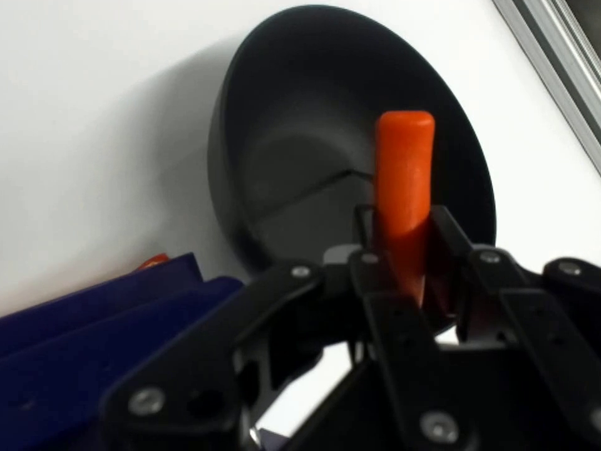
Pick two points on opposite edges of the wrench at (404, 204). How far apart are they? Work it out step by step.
Actual size ≈ 1.8 cm
Edges: (375, 203), (430, 205)
Size in the image = √((430 − 375)² + (205 − 203)²) = 55 px
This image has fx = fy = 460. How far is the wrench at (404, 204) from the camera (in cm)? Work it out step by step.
Depth = focal length × actual size / size in the image = 460 × 1.8 / 55 = 15.1 cm
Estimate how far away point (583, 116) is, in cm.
45.0
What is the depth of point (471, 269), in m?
0.12
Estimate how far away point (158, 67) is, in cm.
24.8
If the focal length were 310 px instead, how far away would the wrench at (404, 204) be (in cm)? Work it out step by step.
Depth = focal length × actual size / size in the image = 310 × 1.8 / 55 = 10.1 cm
